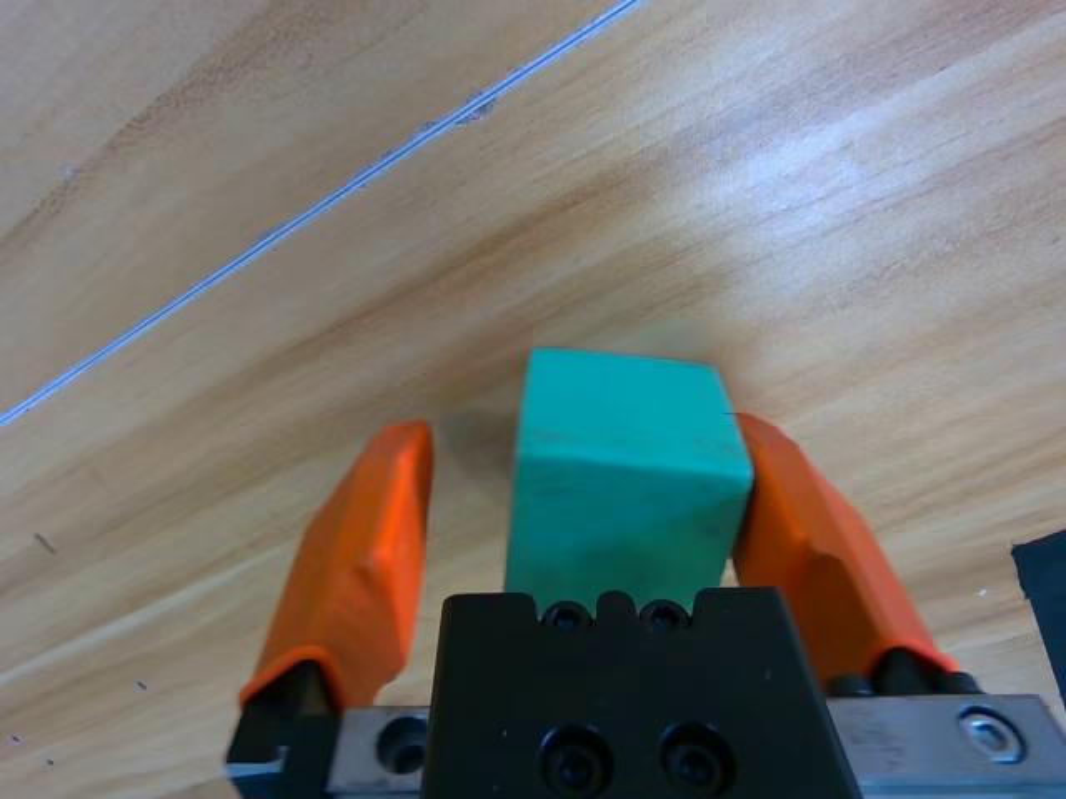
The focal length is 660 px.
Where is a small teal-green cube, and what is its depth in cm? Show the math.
Position in the image: (635, 465)
Endpoints: (514, 476), (747, 497)
Size in pixels = sqrt((747 - 514)^2 + (497 - 476)^2) = 234 px
True size ≈ 3.9 cm
Depth = focal length * true size / size in pixels = 660 * 3.9 / 234 = 11.0 cm
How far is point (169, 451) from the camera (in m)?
0.17
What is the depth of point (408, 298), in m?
0.14
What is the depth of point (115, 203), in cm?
13.3
